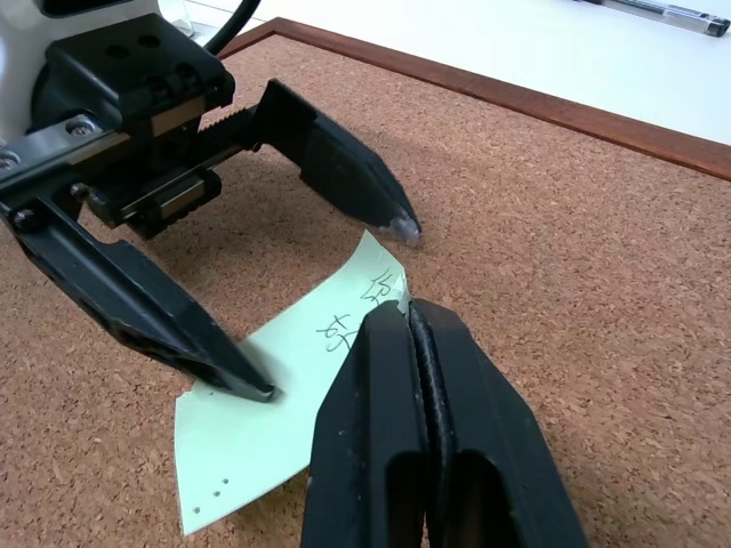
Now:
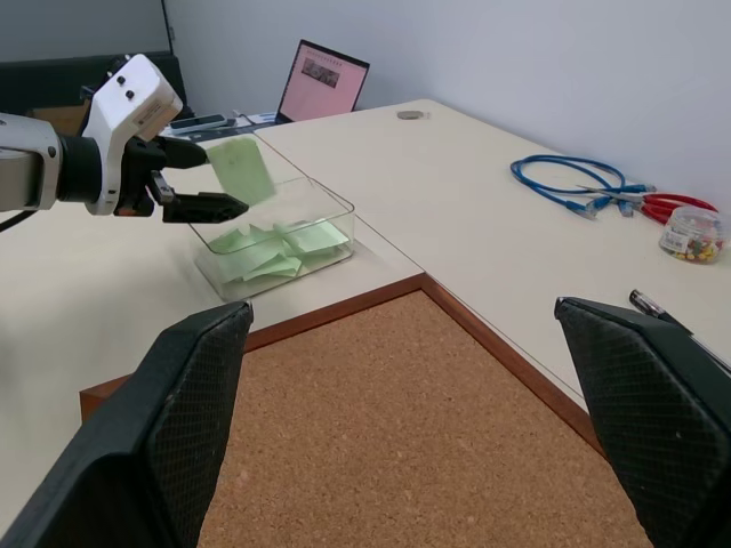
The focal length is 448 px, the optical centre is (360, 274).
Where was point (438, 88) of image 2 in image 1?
out of view
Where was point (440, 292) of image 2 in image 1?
[298, 28]
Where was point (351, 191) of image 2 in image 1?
out of view
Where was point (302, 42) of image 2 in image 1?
out of view
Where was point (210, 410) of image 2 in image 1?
on the gripper
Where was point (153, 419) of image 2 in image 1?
on the gripper
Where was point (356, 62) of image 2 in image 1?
out of view
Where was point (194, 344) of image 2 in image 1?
on the gripper
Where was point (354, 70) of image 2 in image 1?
out of view
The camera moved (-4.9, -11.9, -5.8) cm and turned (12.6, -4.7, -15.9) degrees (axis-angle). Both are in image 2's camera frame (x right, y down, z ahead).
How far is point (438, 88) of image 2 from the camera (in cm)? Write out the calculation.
Same point in image 1: out of view, so can't triangulate
Depth ≈ 97.5 cm
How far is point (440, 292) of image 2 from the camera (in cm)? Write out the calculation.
Same point in image 1: (298, 28)
Lens distortion: small
Without the rotation = (298, 28) rotated by (-12.6, 4.7, 15.9) degrees = (389, 142)
Parallax in y = 142 - 292 = -150 px
Pixels from centre = 142 - 274 = -132 px
Depth = (focal length · move down - pixels from centre · move ahead) / parallax = (448 · (-11.9) - (-132) · (-5.8)) / (-150) = (-5331.2 - 765.6) / (-150) = -6096.8 / (-150) = 40.6 cm
